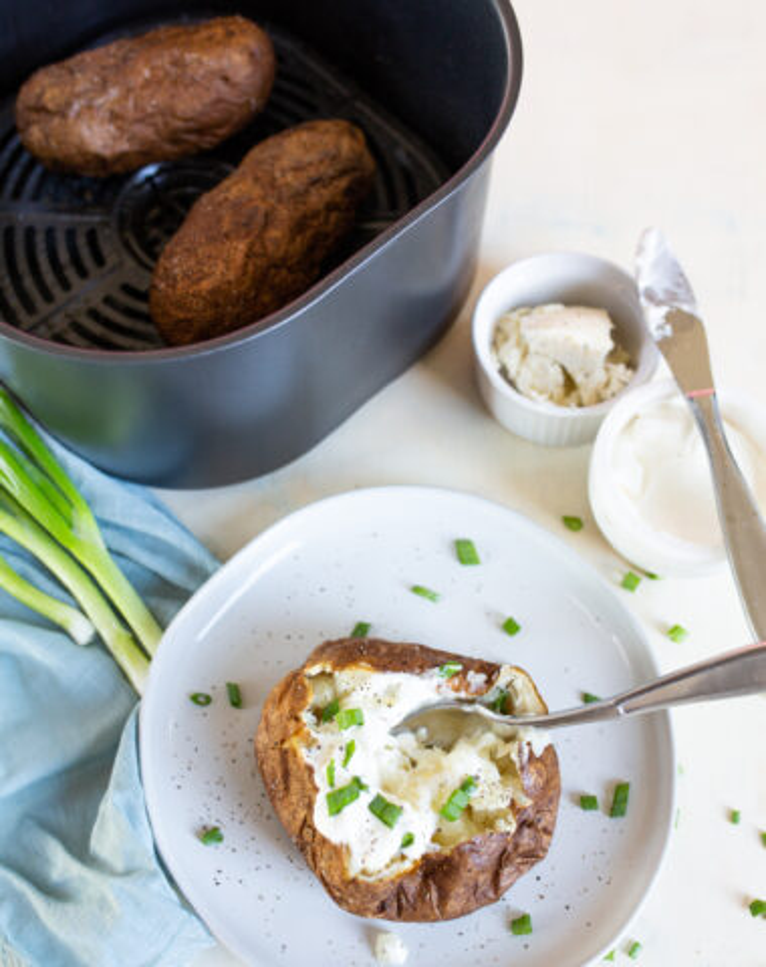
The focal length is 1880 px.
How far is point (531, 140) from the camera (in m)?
0.814
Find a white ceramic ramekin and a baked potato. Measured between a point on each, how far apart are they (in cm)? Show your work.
White ceramic ramekin: pixel (573, 293), depth ≈ 74.8 cm
Baked potato: pixel (410, 780), depth ≈ 63.1 cm
Difference in the image plane ≈ 18.8 cm
Depth difference = 74.8 − 63.1 = 11.7 cm
Total distance = √(difference in the image plane² + depth difference²) = √(18.8² + 11.7²) = 22.1 cm
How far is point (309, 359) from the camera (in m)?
0.673
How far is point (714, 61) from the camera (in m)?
0.830
